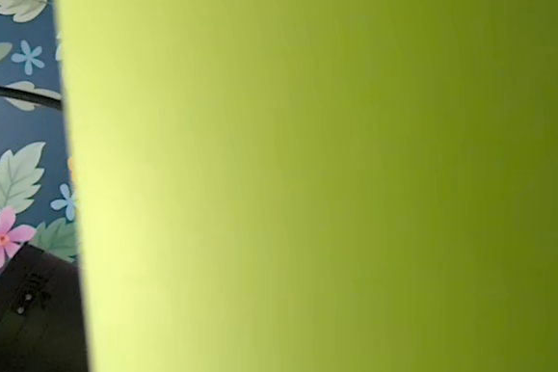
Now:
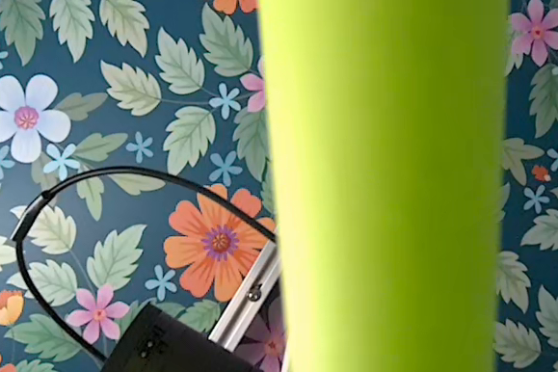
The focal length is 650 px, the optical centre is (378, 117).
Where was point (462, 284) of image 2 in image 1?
moved
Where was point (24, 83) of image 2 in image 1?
out of view
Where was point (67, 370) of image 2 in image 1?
out of view
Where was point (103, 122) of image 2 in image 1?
out of view
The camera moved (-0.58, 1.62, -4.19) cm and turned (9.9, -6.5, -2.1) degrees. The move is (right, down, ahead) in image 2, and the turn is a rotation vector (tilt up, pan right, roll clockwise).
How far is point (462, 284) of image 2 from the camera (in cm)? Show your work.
Match in image 1: it moved, so can't triangulate
Depth by eye ≈ 5.1 cm
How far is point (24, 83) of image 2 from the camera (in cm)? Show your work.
Match in image 1: out of view, so can't triangulate
Depth by eye ≈ 69.8 cm
